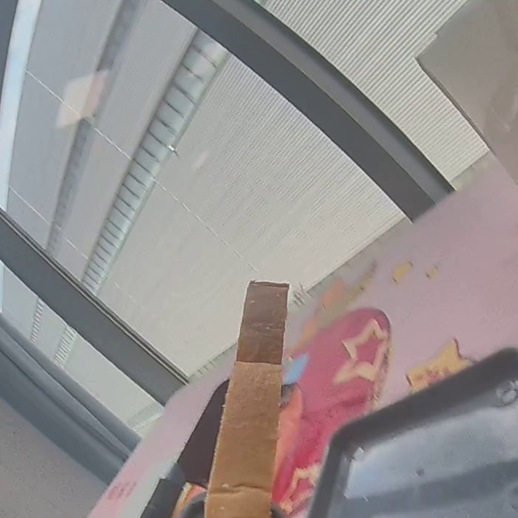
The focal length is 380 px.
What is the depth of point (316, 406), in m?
0.359
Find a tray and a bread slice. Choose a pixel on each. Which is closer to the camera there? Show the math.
Tray: at (444, 457), depth ≈ 18.8 cm
Bread slice: at (248, 415), depth ≈ 8.7 cm
Depths: 8.7 < 18.8
Closer to the camera: bread slice
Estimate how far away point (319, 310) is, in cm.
56.4
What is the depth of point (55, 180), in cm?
135.3
